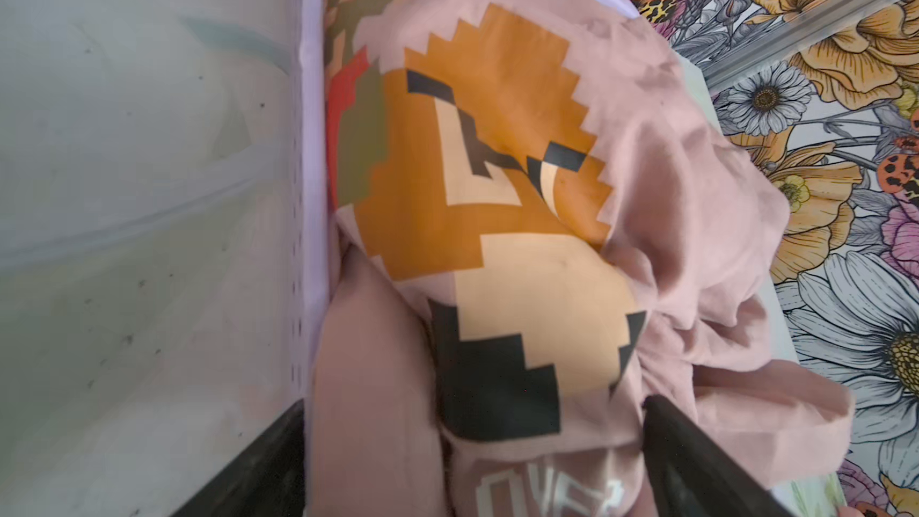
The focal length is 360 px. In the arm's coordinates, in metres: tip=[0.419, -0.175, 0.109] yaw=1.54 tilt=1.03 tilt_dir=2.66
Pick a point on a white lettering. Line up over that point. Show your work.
White lettering: pixel (545, 499)
Where the gripper would land: (480, 423)
Error right in the picture ≈ 0.002 m
Error up in the picture ≈ -0.013 m
Picture right, in the arm's axes = (cos(yaw), sin(yaw)) = (cos(1.54), sin(1.54)) = (0.031, 1.000)
Picture up, in the arm's axes = (-sin(yaw), cos(yaw)) = (-1.000, 0.031)
Move = error right × picture right + error up × picture up = 0.002 × (0.031, 1.000) + (-0.013) × (-1.000, 0.031) = (0.013, 0.002) m
Target = tip + move = (0.419, -0.175) + (0.013, 0.002) = (0.432, -0.173) m
Length of the move = √(0.013² + 0.002²) = 0.013 m
Lined up before moving (within 0.02 m)? 0.013 < 0.02, so yes
